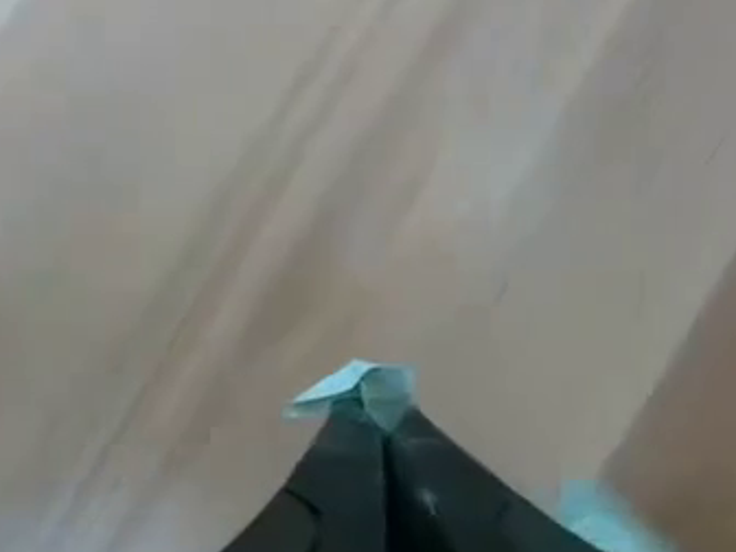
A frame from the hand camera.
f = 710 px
Query: Need the closer of the surface at (33,88) and the surface at (647,44) to the camera.
Result: The surface at (33,88) is closer to the camera.
Query: Next, the distance between the surface at (564,445) and the surface at (647,44). Roughly is fine.
Result: Around 8 cm, point to point.
Query: Determine whether the surface at (557,309) is positioned at a distance of less than 8.1 cm from the camera. Answer yes or no.
Result: no
Query: Find out if the surface at (645,476) is farther than 28 cm from the camera
Answer yes or no.
Result: no
